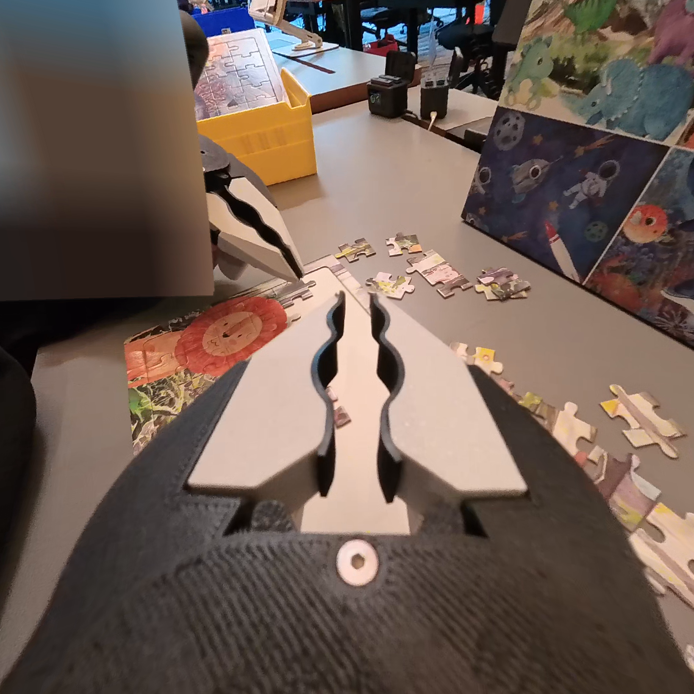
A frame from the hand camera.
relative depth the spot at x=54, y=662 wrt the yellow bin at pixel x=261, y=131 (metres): -0.387
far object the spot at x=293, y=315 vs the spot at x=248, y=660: spot at x=293, y=315
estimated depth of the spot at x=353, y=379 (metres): 0.261
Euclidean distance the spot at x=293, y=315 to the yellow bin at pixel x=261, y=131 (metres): 0.287
